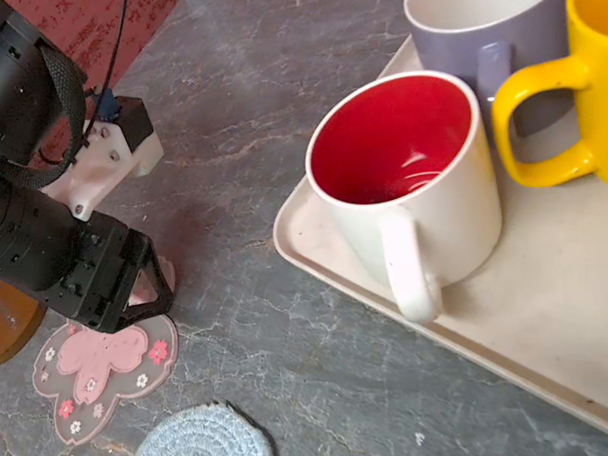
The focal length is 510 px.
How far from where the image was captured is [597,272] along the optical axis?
27.9 cm

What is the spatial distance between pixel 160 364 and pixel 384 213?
0.667ft

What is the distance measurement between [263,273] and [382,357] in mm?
107

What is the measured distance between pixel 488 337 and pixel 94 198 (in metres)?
0.239

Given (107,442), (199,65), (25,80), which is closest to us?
(25,80)

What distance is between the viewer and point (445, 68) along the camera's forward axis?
30.9cm

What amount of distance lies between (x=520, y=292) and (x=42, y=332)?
38.3 centimetres

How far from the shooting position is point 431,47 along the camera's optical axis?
30.4 cm

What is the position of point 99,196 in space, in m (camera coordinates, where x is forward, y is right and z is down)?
(0.316, -0.136, -0.020)

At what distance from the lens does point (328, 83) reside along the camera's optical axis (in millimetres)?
459

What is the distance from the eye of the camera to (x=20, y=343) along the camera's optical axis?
16.93 inches

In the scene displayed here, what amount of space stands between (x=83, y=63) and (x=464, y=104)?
0.589m

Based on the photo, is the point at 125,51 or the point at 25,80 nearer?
the point at 25,80

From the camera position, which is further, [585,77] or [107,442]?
[107,442]

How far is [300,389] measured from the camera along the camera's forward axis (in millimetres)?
305

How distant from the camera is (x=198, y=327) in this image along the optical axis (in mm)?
362

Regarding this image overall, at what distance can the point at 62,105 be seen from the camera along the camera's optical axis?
25.4 cm

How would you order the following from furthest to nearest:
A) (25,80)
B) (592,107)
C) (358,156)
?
(358,156)
(592,107)
(25,80)

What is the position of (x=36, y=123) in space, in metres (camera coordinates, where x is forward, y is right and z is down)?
(0.245, -0.140, -0.052)

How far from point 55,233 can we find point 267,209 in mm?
167

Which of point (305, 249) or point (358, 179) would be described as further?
point (305, 249)

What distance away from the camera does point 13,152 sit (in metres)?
0.239

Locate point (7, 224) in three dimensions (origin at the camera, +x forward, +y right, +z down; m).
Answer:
(0.256, -0.166, -0.002)
